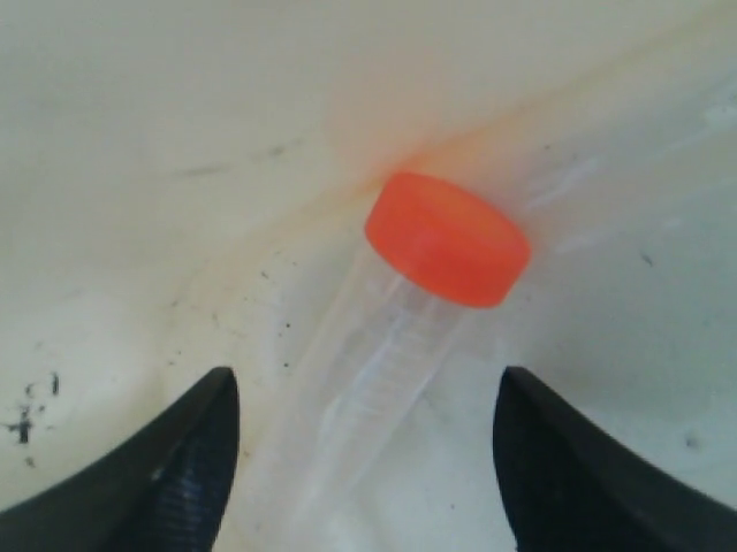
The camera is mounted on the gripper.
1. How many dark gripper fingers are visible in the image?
Two dark gripper fingers are visible.
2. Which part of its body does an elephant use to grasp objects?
An elephant uses its trunk to grasp objects.
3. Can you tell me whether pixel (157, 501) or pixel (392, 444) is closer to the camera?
Pixel (157, 501).
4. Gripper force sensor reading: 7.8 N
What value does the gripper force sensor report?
7.8 N
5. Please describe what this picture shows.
A translucent tube with a bright orange-red cap lies on a pale, speckled surface, with two dark, blurry gripper fingers visible at the bottom edge.
